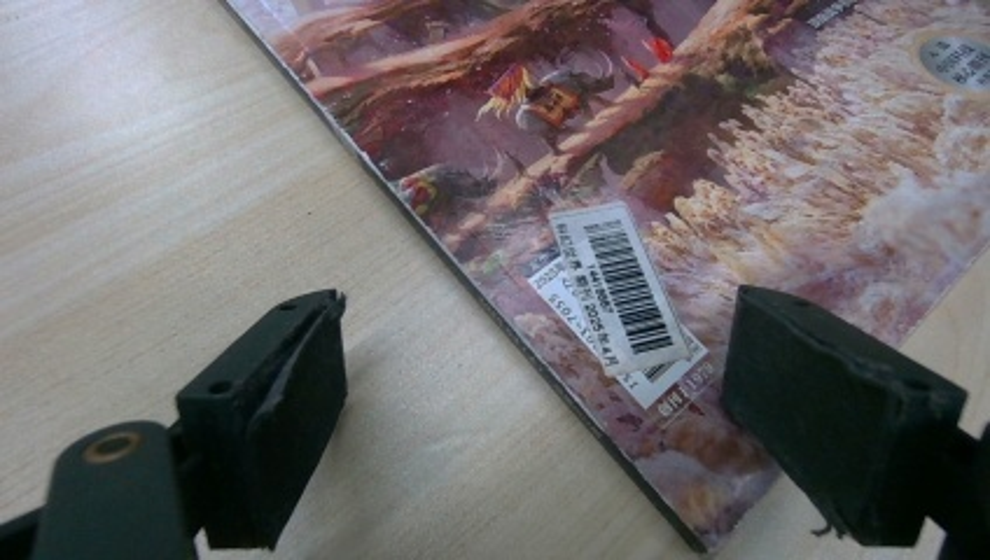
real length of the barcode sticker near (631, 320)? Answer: 1.5 inches.
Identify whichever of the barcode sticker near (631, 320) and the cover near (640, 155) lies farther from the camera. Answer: The cover.
